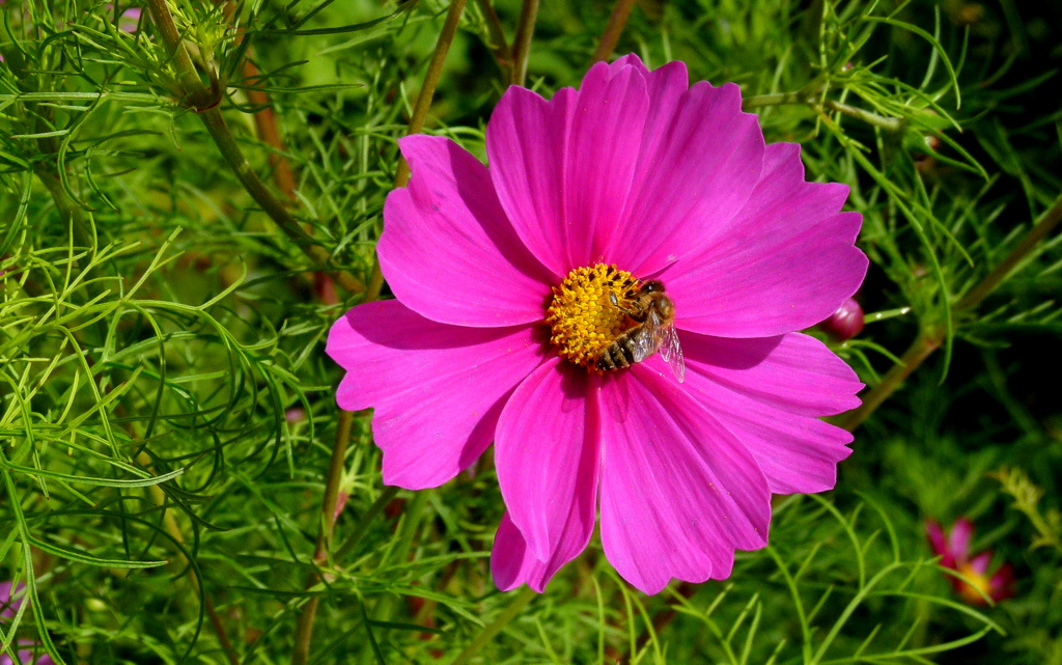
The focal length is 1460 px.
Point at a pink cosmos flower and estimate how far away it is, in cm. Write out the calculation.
Location: (574, 294)
Edge pixels: (590, 68), (637, 586)
Apparent size = sqrt((637 - 590)^2 + (586 - 68)^2) = 520 px
Real size ≈ 7.5 cm
Depth = focal length * real size / apparent size = 1460 * 7.5 / 520 = 21.1 cm
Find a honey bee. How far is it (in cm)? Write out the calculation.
Location: (646, 333)
Edge pixels: (627, 366), (663, 284)
Apparent size = sqrt((663 - 627)^2 + (366 - 284)^2) = 90 px
Real size ≈ 1.3 cm
Depth = focal length * real size / apparent size = 1460 * 1.3 / 90 = 21.1 cm
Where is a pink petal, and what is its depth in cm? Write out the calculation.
Location: (674, 485)
Edge pixels: (632, 367), (706, 578)
Apparent size = sqrt((706 - 632)^2 + (578 - 367)^2) = 224 px
Real size ≈ 3.2 cm
Depth = focal length * real size / apparent size = 1460 * 3.2 / 224 = 20.9 cm
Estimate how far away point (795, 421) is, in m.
0.211
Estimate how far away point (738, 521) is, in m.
0.207
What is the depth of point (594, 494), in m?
0.209
